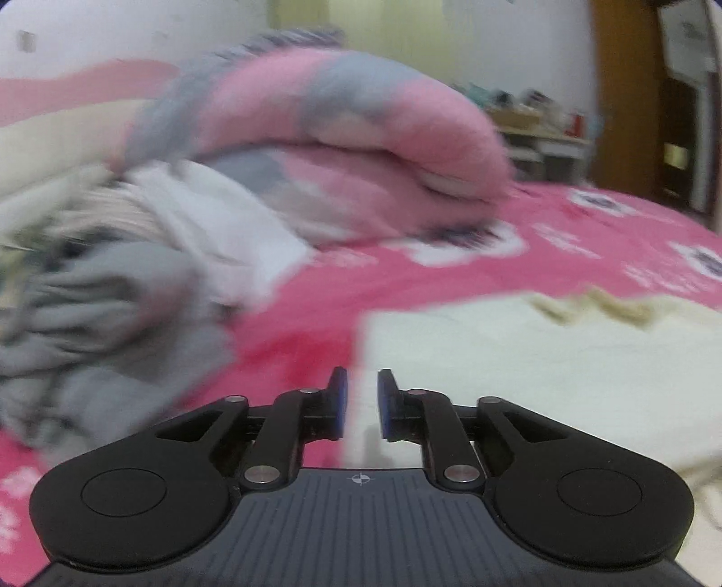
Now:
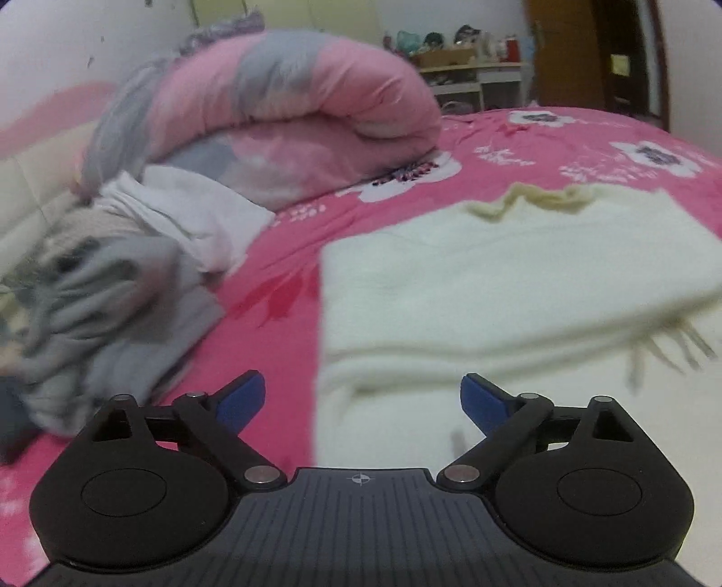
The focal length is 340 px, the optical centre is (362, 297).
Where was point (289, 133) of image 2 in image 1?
[351, 166]
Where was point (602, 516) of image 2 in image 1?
on the gripper
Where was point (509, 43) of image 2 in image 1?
[576, 118]
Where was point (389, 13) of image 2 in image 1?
[466, 64]
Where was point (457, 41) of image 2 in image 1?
[528, 106]
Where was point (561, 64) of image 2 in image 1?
[623, 149]
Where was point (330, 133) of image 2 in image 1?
[393, 177]
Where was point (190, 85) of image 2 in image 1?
[255, 87]
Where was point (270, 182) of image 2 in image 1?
[318, 215]
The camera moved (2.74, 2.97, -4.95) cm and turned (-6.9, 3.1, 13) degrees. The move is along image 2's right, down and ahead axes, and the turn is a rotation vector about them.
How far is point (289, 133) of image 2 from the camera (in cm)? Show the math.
Match in image 1: (351, 166)
Lens distortion: too large to triangulate
Depth by eye ≈ 50.0 cm
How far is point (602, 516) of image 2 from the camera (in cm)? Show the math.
Match in image 1: it moves with the camera, so can't triangulate
Depth by eye ≈ 3.9 cm
